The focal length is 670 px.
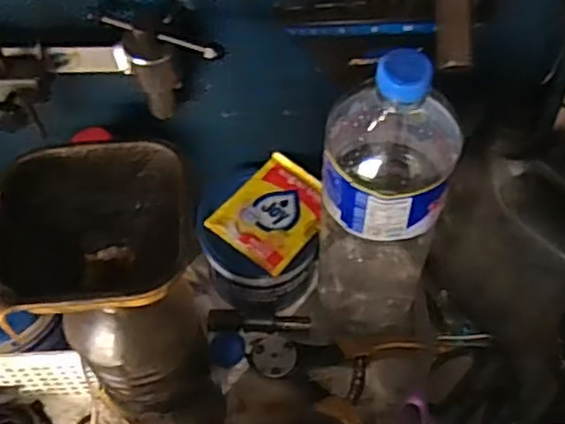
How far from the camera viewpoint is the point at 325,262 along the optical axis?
2.081 ft

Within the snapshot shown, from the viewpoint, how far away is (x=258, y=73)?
53.1 centimetres

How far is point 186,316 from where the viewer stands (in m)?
0.398

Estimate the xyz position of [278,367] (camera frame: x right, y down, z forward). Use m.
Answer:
(-0.003, 0.136, 0.593)

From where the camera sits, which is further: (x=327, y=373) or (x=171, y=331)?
(x=327, y=373)

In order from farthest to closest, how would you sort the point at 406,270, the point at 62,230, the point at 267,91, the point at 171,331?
1. the point at 406,270
2. the point at 267,91
3. the point at 171,331
4. the point at 62,230

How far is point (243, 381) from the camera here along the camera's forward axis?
23.44 inches

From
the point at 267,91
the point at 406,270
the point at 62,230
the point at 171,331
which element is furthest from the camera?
the point at 406,270

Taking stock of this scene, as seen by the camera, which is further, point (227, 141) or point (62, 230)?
point (227, 141)

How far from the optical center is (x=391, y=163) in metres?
0.427

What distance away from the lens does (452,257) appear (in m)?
0.601

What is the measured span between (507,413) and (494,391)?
2.8 cm

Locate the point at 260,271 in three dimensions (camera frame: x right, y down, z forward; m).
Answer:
(-0.018, 0.049, 0.557)

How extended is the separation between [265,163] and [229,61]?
0.363 ft

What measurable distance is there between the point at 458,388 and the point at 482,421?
3.5 cm

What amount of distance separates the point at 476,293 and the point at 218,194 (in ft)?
0.813

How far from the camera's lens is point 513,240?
51.0 centimetres

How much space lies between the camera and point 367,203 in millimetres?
433

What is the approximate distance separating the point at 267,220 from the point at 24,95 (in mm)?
212

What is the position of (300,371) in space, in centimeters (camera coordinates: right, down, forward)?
(1.6, 14.0, 59.5)

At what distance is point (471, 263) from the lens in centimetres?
57.9

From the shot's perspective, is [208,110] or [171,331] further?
[208,110]

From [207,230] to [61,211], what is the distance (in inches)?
8.88
